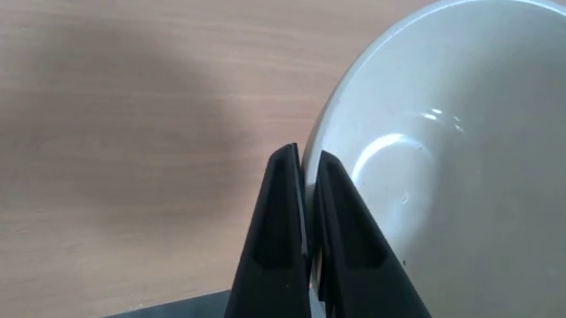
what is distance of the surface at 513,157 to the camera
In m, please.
Maybe 0.170 meters.
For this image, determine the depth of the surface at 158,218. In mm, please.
Roughly 227 millimeters from the viewpoint.
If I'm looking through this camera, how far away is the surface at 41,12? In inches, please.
9.5 inches, roughly.
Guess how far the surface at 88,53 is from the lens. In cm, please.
About 24.5 centimeters.
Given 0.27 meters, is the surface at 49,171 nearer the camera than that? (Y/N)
Y.
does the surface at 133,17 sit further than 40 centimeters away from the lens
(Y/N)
N.
